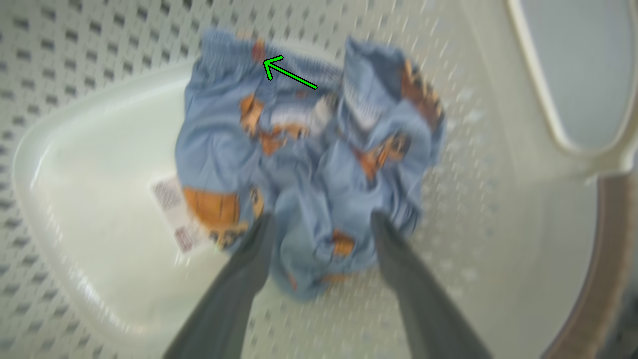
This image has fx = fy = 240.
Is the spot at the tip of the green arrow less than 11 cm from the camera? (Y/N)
N
